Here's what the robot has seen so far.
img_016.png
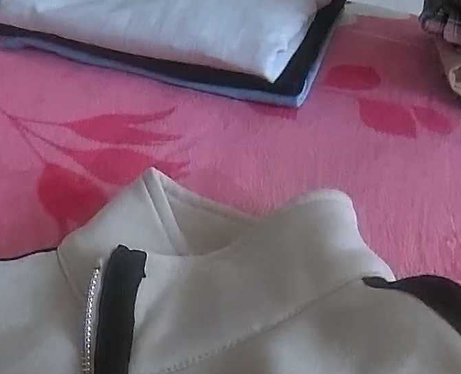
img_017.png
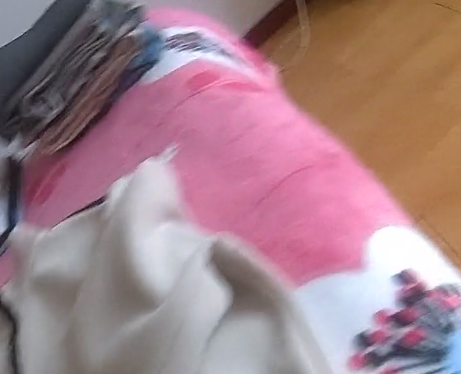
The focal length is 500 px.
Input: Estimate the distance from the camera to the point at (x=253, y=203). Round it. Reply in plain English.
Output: The point at (x=253, y=203) sits about 0.39 m away.
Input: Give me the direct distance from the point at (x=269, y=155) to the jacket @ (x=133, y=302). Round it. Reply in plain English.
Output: They're about 0.16 m apart.
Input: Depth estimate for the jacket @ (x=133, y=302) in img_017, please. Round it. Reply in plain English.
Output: Roughly 0.36 m from the viewpoint.
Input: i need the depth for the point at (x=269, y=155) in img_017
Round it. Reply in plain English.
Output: About 0.42 m from the camera.
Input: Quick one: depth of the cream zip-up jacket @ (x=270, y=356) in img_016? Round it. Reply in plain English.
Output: Close to 0.18 m.
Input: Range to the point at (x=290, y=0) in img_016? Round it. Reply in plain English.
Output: Looks like 0.41 m.
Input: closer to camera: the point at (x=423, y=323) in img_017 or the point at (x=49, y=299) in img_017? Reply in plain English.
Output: The point at (x=423, y=323) in img_017, by the look of it.
